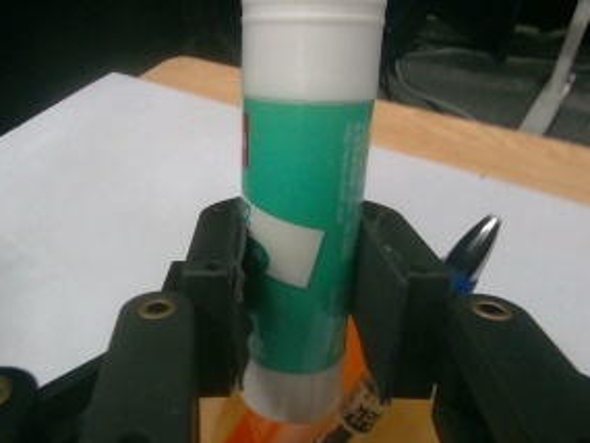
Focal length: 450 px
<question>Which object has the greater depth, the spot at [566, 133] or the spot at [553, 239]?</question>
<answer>The spot at [566, 133]</answer>
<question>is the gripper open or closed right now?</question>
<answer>It's closed on an object.</answer>
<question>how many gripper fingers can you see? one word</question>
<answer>Two</answer>
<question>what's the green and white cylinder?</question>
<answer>It's a glue stick.</answer>
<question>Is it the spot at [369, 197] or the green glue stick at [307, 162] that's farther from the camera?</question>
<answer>The spot at [369, 197]</answer>
